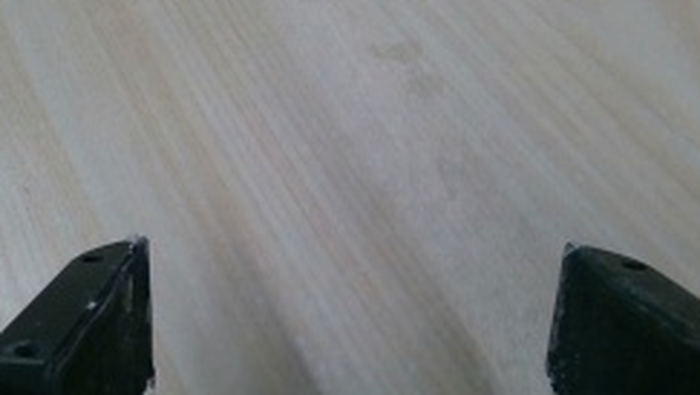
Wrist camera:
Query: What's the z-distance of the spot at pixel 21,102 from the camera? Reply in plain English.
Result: The distance from the camera to the spot at pixel 21,102 comes out to 5.7 in.
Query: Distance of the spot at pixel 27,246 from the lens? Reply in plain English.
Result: The spot at pixel 27,246 lies at roughly 5.2 in from the camera.
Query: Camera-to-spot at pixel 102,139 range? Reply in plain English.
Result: Measured from the camera, the spot at pixel 102,139 is 5.6 in away.
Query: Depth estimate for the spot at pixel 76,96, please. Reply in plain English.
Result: The range from the camera to the spot at pixel 76,96 is 5.8 in.
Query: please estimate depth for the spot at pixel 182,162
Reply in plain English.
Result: The range from the camera to the spot at pixel 182,162 is 5.5 in.
